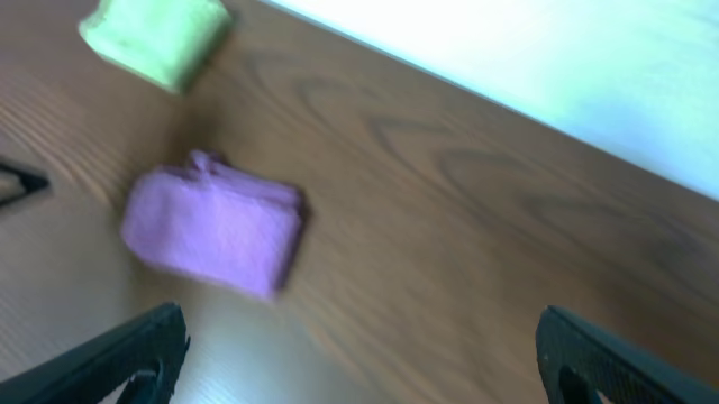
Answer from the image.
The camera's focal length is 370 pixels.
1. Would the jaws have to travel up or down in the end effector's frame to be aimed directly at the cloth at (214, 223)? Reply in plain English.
Shift down.
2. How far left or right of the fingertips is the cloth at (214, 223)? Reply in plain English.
Probably 5.7 inches to the left.
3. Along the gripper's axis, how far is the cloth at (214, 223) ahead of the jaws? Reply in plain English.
Around 9.9 inches forward.
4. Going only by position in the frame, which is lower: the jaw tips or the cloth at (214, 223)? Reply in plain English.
In the frame, the jaw tips appear lower than the cloth at (214, 223).
